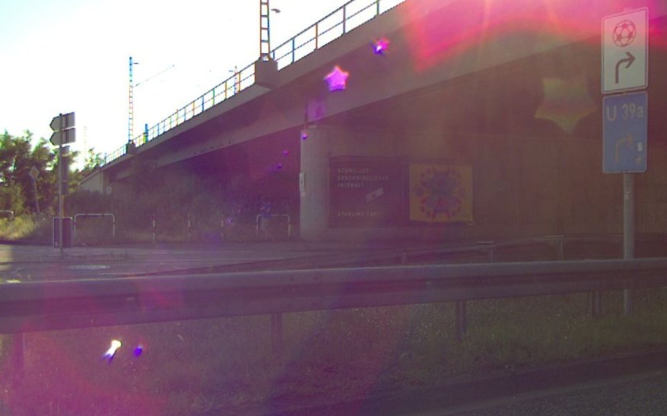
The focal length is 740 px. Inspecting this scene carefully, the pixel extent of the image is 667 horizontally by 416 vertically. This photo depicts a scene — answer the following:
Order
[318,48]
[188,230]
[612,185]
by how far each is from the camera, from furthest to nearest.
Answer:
[612,185] > [188,230] > [318,48]

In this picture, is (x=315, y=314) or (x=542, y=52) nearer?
(x=315, y=314)

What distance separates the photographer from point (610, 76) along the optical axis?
30.3 feet

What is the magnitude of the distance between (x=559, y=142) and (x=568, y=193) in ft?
8.21

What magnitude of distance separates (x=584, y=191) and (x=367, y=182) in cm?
1296

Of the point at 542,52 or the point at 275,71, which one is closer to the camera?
the point at 542,52

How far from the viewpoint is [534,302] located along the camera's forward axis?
29.9ft

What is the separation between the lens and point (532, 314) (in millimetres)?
8301

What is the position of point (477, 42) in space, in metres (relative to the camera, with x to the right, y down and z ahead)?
(3.87, -4.37, 20.77)

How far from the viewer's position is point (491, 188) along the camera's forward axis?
35.7m

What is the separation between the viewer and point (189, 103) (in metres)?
45.5

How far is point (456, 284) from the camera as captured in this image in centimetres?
652

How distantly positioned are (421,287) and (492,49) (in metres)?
14.9

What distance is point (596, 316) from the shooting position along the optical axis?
7.97m

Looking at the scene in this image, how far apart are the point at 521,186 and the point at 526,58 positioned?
17.3 metres

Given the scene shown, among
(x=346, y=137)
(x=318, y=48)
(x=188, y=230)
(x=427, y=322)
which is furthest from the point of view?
(x=346, y=137)

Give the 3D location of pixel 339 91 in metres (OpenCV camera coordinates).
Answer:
(0.19, -4.41, 29.37)

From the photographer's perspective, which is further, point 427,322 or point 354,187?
point 354,187

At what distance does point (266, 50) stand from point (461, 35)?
1116 cm

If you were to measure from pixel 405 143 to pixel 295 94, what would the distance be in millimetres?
5555

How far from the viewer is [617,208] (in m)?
40.1

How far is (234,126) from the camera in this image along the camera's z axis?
1718 inches

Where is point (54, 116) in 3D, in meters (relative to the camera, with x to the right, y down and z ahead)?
(-7.04, -2.23, 18.02)
